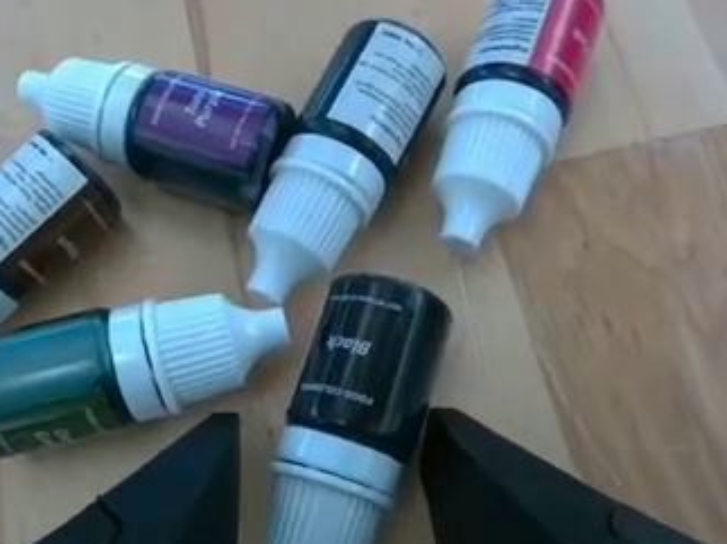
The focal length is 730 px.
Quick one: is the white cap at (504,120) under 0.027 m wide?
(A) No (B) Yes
B
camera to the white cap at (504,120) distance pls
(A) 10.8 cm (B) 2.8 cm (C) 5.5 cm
A
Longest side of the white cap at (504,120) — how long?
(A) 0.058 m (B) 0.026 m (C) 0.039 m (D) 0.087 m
B
